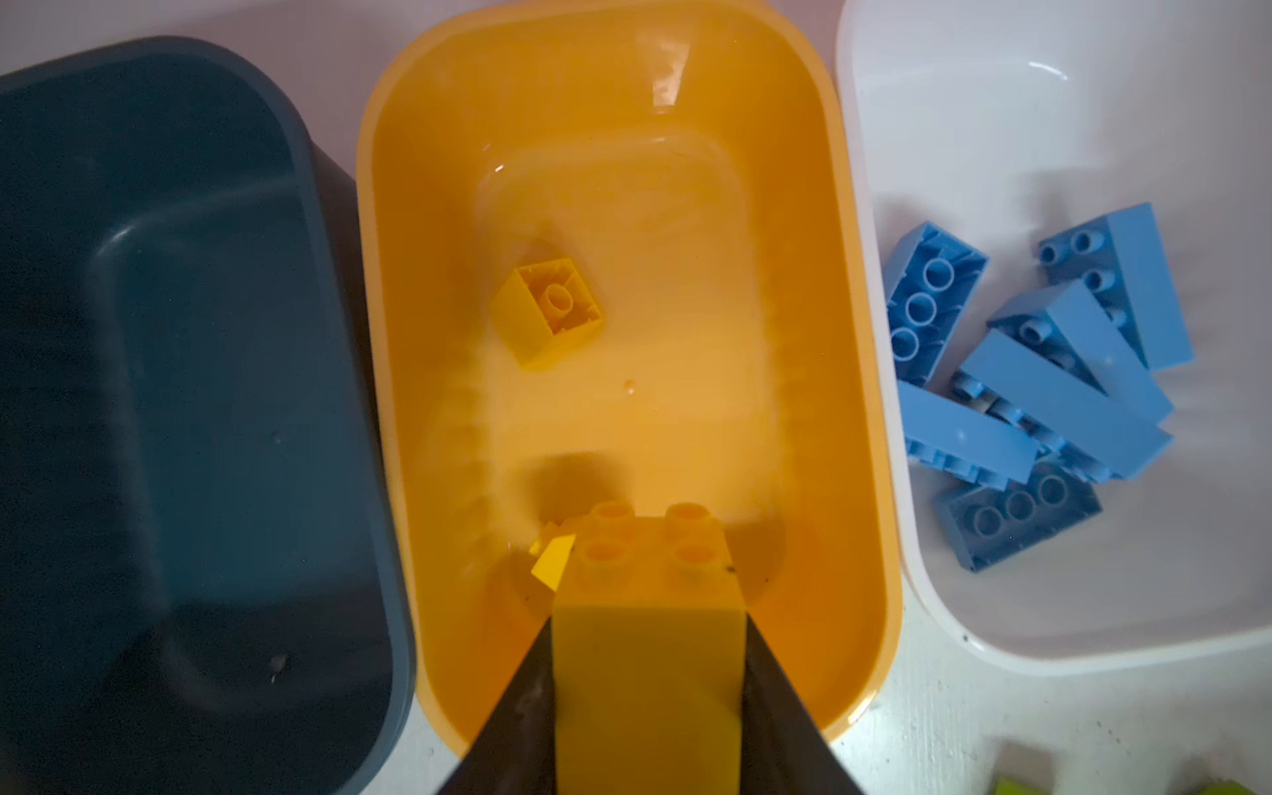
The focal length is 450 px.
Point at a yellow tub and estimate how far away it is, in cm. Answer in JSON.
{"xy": [426, 275], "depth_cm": 17.4}
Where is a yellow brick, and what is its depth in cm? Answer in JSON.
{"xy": [646, 661], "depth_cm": 7.0}
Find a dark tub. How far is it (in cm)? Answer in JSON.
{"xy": [206, 345], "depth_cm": 20.8}
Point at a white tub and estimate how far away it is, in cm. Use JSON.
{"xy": [964, 103], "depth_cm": 21.3}
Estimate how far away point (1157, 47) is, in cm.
18.3
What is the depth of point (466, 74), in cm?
16.2
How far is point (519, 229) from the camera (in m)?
0.209
